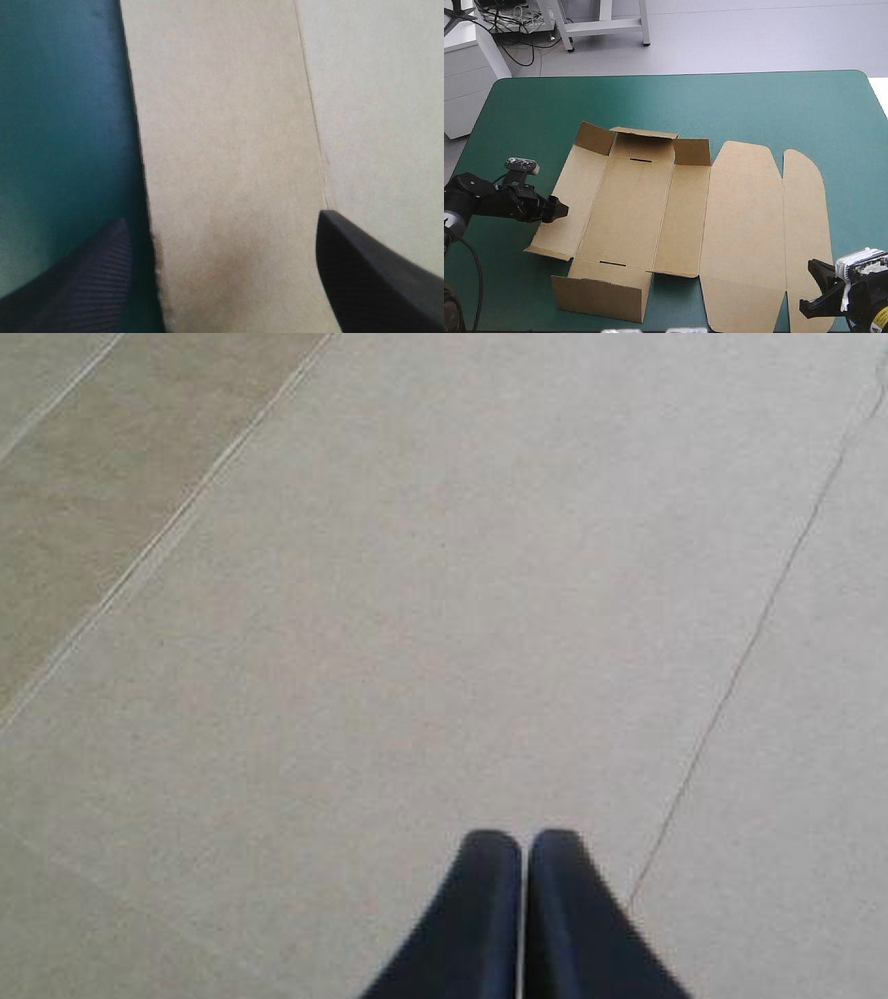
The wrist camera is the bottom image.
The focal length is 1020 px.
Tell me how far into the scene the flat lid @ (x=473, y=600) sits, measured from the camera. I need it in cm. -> 31 cm
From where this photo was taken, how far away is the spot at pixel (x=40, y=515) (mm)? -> 357 mm
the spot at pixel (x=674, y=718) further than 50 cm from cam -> no
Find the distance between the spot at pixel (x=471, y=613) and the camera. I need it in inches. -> 12 in
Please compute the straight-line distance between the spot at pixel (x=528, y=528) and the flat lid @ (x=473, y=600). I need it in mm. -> 32 mm
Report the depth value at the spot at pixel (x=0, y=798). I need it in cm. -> 30 cm
